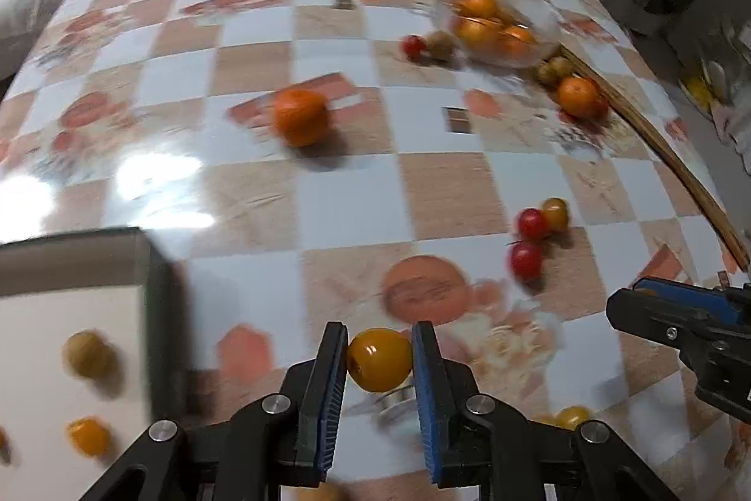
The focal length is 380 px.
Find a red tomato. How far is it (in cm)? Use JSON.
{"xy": [526, 255], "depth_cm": 20.7}
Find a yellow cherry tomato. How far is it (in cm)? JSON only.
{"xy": [381, 357], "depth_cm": 11.1}
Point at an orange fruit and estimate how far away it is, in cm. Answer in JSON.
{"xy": [300, 112], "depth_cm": 21.2}
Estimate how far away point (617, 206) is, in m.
0.260
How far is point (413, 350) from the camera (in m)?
0.112
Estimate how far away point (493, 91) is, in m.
0.289
